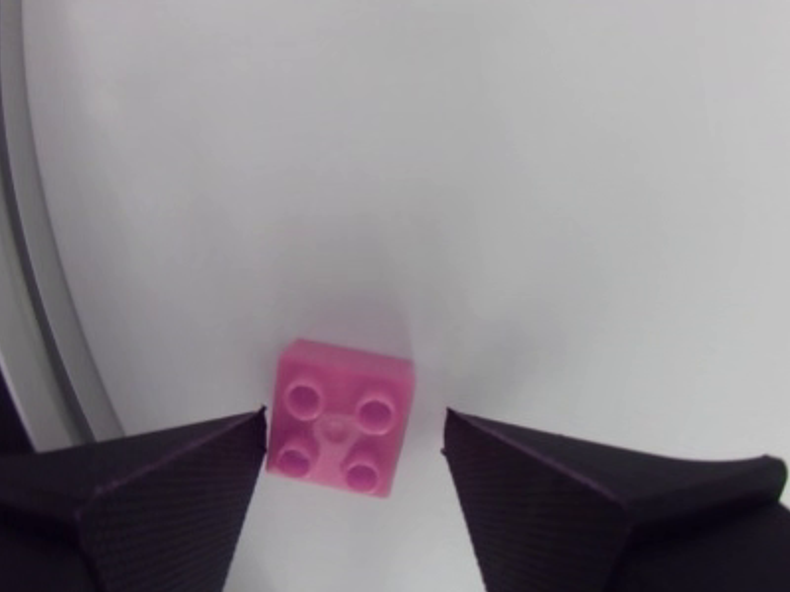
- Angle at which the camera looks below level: 84°
